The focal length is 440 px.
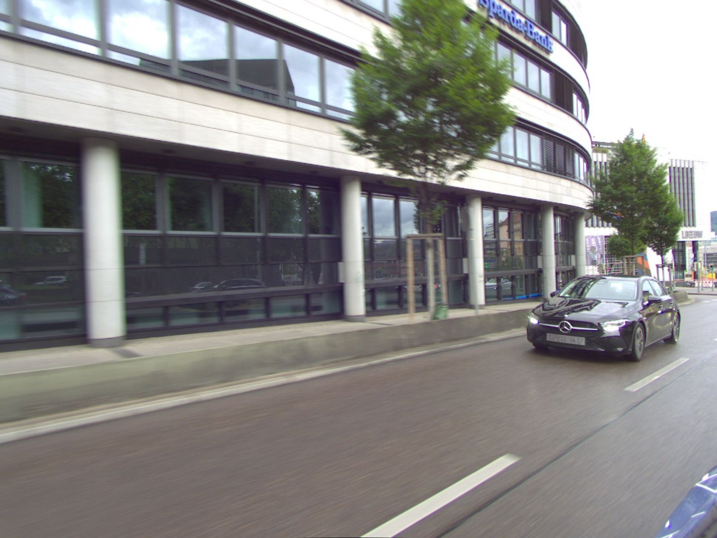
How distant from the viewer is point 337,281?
15.1 m

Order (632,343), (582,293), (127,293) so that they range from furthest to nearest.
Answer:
(127,293), (582,293), (632,343)

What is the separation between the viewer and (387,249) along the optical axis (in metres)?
16.9

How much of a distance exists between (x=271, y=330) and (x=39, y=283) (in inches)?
212

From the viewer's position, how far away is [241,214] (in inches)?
677

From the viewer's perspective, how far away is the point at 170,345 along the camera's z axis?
954 cm

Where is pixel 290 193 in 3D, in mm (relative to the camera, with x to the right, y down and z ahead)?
(-2292, -2447, 14932)

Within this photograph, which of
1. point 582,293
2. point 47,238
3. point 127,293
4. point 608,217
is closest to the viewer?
point 582,293

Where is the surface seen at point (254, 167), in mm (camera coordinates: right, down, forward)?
(-3058, -2845, 12955)

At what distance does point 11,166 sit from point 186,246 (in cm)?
397

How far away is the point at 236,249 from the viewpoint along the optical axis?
1264cm

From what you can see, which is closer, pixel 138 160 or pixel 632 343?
pixel 632 343

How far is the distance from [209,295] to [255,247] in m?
2.03

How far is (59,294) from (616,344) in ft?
36.3

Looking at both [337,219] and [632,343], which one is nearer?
[632,343]

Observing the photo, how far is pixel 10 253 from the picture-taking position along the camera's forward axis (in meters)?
9.16

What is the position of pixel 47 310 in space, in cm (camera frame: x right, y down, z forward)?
(-684, 88, 968)

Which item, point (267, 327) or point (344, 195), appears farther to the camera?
point (344, 195)

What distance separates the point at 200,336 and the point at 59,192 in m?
6.69

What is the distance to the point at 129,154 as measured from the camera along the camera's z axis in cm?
1050

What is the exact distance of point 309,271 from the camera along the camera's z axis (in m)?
14.5

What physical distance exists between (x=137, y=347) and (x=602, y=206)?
19646 millimetres

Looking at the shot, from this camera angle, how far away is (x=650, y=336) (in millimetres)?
7710
